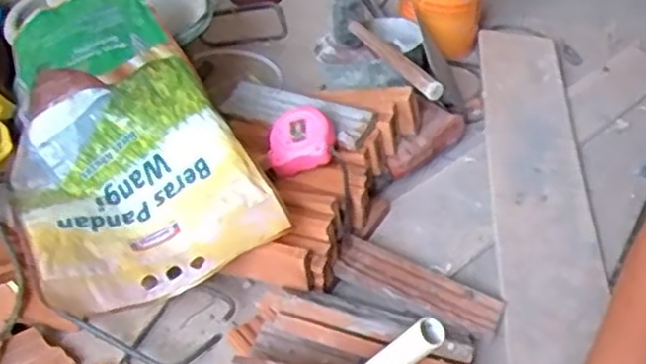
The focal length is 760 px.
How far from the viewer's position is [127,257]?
88.9cm

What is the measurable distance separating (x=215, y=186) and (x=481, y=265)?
14.42 inches

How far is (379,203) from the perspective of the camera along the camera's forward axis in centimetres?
104.5

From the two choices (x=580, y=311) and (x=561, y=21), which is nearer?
(x=580, y=311)

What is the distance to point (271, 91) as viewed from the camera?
1.11 metres

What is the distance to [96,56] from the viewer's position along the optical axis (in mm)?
967

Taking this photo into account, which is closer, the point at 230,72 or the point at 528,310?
the point at 528,310

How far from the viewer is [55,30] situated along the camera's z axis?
0.98m

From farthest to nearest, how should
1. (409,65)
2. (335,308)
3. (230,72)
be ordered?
(230,72) → (409,65) → (335,308)

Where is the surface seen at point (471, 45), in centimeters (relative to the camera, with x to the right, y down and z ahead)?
(28.3, -25.8, 142.0)

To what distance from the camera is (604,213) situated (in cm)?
109.1

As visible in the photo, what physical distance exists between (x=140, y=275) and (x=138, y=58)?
0.29 m

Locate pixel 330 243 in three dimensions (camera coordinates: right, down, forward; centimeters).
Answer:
(0.9, 7.5, 91.5)

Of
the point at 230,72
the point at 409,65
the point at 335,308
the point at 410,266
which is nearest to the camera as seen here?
the point at 335,308

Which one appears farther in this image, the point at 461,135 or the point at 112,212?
the point at 461,135

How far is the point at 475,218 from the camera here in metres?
1.06

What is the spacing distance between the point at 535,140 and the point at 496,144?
0.08 metres

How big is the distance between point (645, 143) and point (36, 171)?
0.93 m

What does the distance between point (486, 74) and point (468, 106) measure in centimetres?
6.3

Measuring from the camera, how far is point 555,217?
1063 millimetres

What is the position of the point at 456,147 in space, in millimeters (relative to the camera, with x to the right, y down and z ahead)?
(207, -53, 1155)

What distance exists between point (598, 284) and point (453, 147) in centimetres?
30.5

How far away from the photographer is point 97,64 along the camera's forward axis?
0.96 metres
